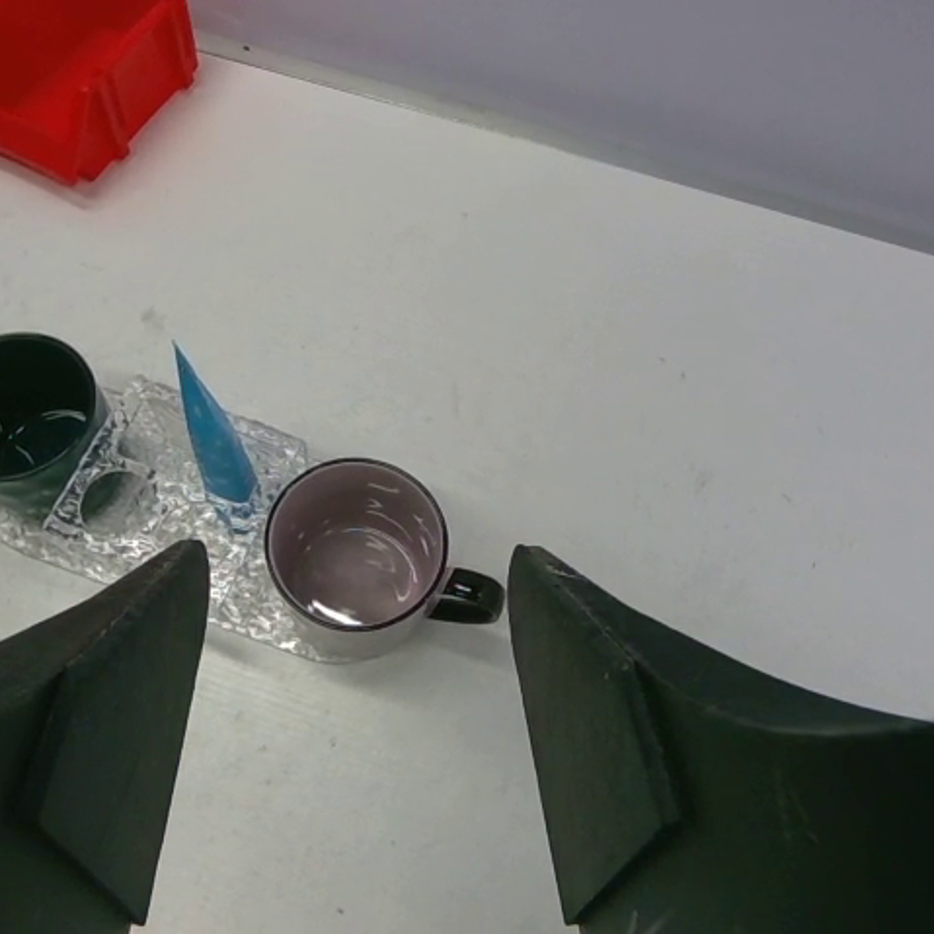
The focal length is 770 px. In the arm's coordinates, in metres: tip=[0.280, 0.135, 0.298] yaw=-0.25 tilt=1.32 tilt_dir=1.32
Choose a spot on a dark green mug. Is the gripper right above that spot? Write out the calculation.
Dark green mug: pixel (14, 416)
Going straight down, the gripper lands at: (355, 734)
Offset right in the image ~ -0.208 m
Offset up in the image ~ 0.178 m
Image right, in the arm's axes = (cos(yaw), sin(yaw)) = (cos(-0.25), sin(-0.25)) = (0.969, -0.247)
Image up, in the arm's axes = (-sin(yaw), cos(yaw)) = (0.247, 0.969)
Move = offset right * image right + offset up * image up = -0.208 * (0.969, -0.247) + 0.178 * (0.247, 0.969) = (-0.158, 0.224) m
New position = tip + move = (0.280, 0.135) + (-0.158, 0.224) = (0.122, 0.359) m
Length of the move = sqrt((-0.158)**2 + 0.224**2) = 0.274 m
Lined up (within 0.02 m)? 0.274 >= 0.02, so no
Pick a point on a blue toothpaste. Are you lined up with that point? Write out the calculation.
Blue toothpaste: pixel (213, 437)
Going straight down, the gripper lands at: (355, 734)
Offset right in the image ~ -0.066 m
Offset up in the image ~ 0.116 m
Image right, in the arm's axes = (cos(yaw), sin(yaw)) = (cos(-0.25), sin(-0.25)) = (0.969, -0.247)
Image up, in the arm's axes = (-sin(yaw), cos(yaw)) = (0.247, 0.969)
Move = offset right * image right + offset up * image up = -0.066 * (0.969, -0.247) + 0.116 * (0.247, 0.969) = (-0.035, 0.129) m
New position = tip + move = (0.280, 0.135) + (-0.035, 0.129) = (0.245, 0.264) m
Length of the move = sqrt((-0.035)**2 + 0.129**2) = 0.134 m
Lined up (within 0.02 m)? 0.134 >= 0.02, so no
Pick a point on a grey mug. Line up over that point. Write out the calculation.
Grey mug: pixel (359, 546)
Going straight down, the gripper lands at: (355, 734)
Offset right in the image ~ 0.003 m
Offset up in the image ~ 0.103 m
Image right, in the arm's axes = (cos(yaw), sin(yaw)) = (cos(-0.25), sin(-0.25)) = (0.969, -0.247)
Image up, in the arm's axes = (-sin(yaw), cos(yaw)) = (0.247, 0.969)
Move = offset right * image right + offset up * image up = 0.003 * (0.969, -0.247) + 0.103 * (0.247, 0.969) = (0.028, 0.099) m
New position = tip + move = (0.280, 0.135) + (0.028, 0.099) = (0.308, 0.234) m
Length of the move = sqrt(0.028**2 + 0.099**2) = 0.103 m
Already lined up (within 0.02 m)? 0.103 >= 0.02, so no
